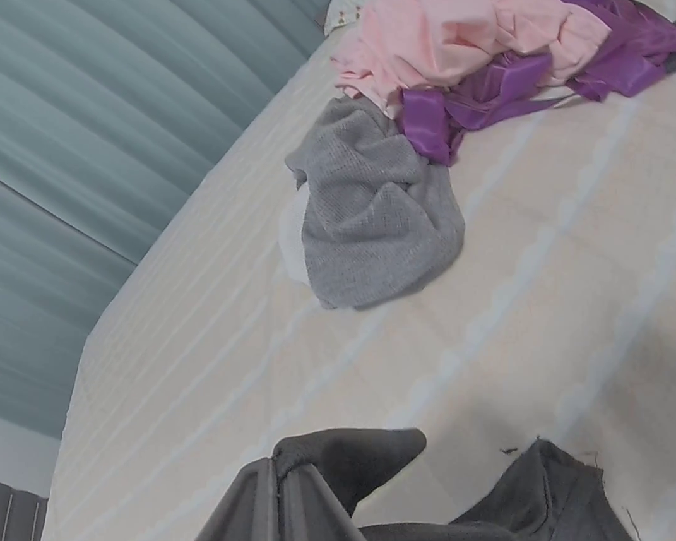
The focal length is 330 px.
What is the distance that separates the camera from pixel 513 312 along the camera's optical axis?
0.209m

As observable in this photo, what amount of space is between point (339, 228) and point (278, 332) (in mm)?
144

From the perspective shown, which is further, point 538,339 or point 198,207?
point 198,207

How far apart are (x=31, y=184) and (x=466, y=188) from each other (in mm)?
1588

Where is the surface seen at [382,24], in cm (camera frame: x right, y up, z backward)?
(5.0, 22.6, -26.9)

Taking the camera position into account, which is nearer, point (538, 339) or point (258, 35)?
point (538, 339)

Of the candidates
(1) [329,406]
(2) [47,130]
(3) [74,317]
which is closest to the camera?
(1) [329,406]

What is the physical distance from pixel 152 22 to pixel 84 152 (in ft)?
1.937

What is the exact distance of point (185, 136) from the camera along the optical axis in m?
1.205

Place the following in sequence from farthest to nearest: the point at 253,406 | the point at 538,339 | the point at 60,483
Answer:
the point at 60,483, the point at 253,406, the point at 538,339

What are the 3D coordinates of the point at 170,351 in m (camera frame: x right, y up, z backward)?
(-0.282, -0.137, -0.497)

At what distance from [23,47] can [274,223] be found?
1.352 meters

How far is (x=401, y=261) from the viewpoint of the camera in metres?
0.254

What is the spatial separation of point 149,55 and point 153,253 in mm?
789

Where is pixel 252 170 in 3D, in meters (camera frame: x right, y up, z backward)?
(-0.184, 0.225, -0.702)

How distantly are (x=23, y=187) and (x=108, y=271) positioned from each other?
0.563 meters

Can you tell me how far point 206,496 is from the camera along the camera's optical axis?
270 millimetres

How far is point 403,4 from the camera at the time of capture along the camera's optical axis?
25.6cm

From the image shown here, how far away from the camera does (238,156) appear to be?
0.860 m

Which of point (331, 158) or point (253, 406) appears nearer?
point (331, 158)

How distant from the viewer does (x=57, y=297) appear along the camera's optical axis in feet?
4.138

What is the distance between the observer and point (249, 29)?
111.6 centimetres

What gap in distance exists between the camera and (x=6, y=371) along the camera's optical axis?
129.4cm
